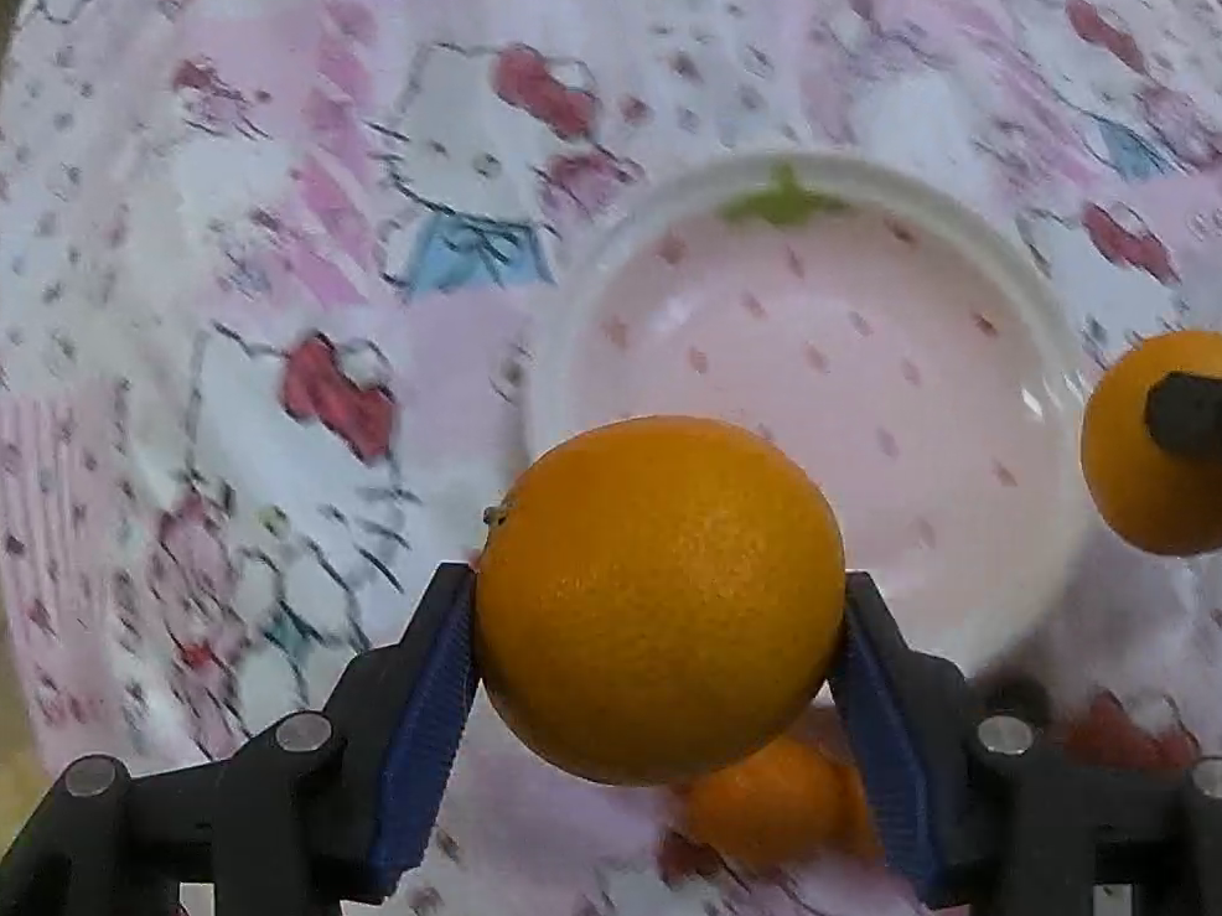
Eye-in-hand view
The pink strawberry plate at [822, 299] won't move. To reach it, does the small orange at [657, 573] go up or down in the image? Up.
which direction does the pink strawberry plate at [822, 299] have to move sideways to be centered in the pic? Left.
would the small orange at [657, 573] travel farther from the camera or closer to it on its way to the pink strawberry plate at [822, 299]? Farther.
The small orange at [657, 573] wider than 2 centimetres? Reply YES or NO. YES.
